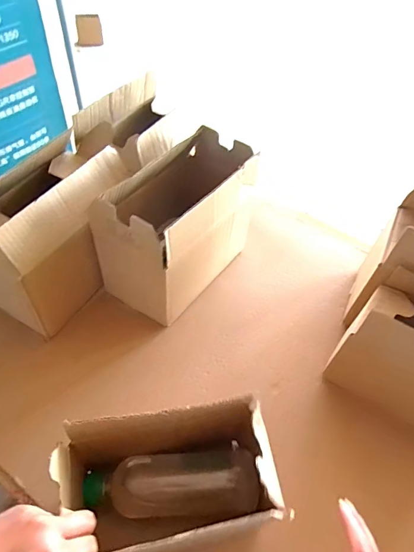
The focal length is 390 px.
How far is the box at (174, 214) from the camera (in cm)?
61.9
